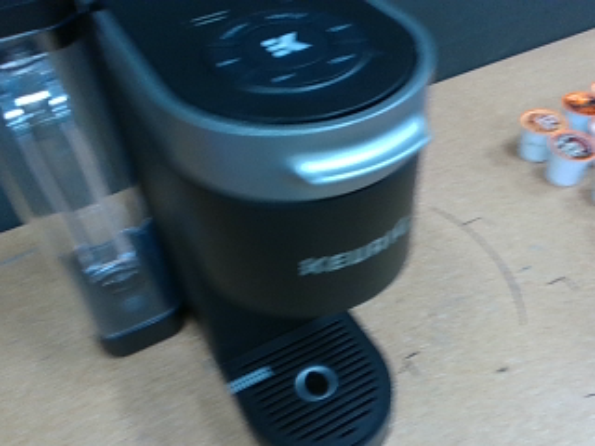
I'd like the distance from the camera to the spot at pixel (367,80). Report lengths in mm. A rough figure will do. It's 217 mm away.
Where along the depth axis is the spot at pixel (547,394), counting from the camera? Report lengths in mm. A rough figure will do. Around 452 mm.
From where the camera is, is the spot at pixel (199,341) the more distant one compared to the spot at pixel (432,197)? Reply YES or NO. NO.
What's the spatial distance between the spot at pixel (432,197) and the spot at pixel (367,80)? Report lengths in mm. A rough figure will do. I get 416 mm.
Okay, the spot at pixel (357,287) versus the spot at pixel (140,342): which one's closer to the camera? It looks like the spot at pixel (357,287) is nearer.
camera to the spot at pixel (38,52) distance pls
Report lengths in mm. A rough figure will do. I'd estimate 300 mm.
